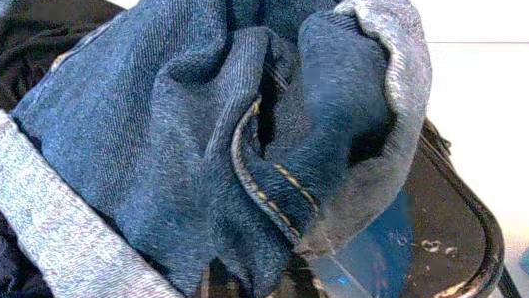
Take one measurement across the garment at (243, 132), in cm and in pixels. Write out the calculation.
Actual span ≈ 14.7 cm
Opposite edges: (42, 271), (417, 14)
Apparent span = √((417 − 42)² + (271 − 14)²) = 455 px
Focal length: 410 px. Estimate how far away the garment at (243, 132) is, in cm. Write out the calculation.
Depth = focal length × actual span / apparent span = 410 × 14.7 / 455 = 13.2 cm
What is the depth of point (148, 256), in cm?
12.4
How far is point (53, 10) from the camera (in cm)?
30.8
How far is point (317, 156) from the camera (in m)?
0.09
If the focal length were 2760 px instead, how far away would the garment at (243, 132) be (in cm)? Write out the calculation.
Depth = focal length × actual span / apparent span = 2760 × 14.7 / 455 = 89.2 cm
